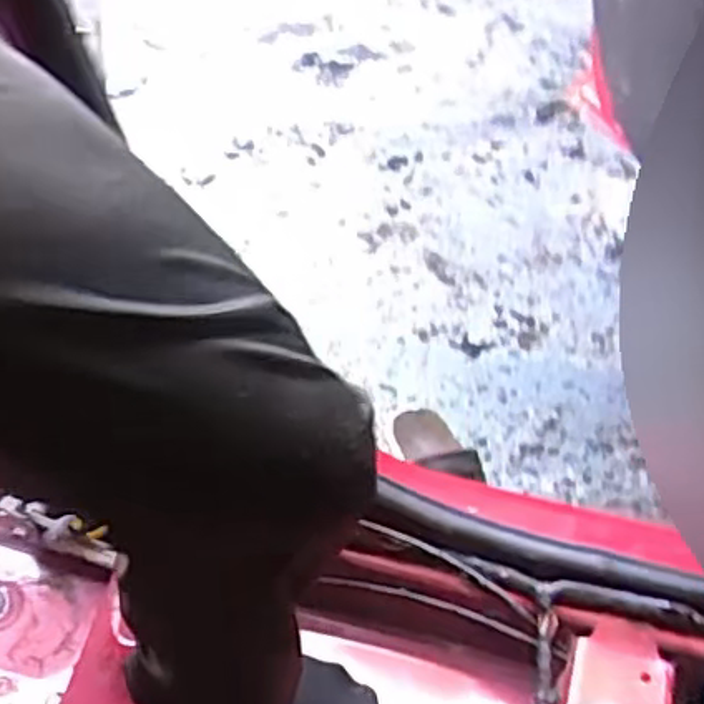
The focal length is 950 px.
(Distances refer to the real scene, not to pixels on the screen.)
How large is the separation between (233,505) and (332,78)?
73.65 inches

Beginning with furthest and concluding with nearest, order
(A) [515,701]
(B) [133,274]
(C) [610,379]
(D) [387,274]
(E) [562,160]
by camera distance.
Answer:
1. (E) [562,160]
2. (D) [387,274]
3. (C) [610,379]
4. (A) [515,701]
5. (B) [133,274]

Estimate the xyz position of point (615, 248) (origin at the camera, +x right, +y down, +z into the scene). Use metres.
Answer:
(0.431, -0.166, 1.643)

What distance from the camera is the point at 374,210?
176.2cm

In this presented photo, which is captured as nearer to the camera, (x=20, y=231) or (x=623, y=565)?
(x=20, y=231)

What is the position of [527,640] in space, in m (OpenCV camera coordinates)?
(0.146, 0.242, 0.793)

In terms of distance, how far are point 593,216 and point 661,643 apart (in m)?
1.087

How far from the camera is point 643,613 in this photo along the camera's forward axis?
2.560ft

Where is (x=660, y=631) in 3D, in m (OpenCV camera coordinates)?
(0.242, 0.223, 0.758)

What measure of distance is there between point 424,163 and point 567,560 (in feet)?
3.951

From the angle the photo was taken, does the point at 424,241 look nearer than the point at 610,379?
No

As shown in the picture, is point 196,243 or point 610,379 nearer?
point 196,243

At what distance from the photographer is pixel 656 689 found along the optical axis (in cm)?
74.3

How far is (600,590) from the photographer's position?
2.564ft

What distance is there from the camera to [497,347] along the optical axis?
4.929 ft

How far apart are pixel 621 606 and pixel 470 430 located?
0.609m

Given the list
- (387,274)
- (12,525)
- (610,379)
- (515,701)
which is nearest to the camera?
(515,701)

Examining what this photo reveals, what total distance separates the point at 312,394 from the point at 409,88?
1800 millimetres

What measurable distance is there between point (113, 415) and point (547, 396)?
3.618ft

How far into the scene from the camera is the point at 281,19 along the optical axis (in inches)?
91.70

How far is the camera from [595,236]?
5.538 ft

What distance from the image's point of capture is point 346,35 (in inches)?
88.12

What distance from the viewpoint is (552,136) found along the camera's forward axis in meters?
1.921
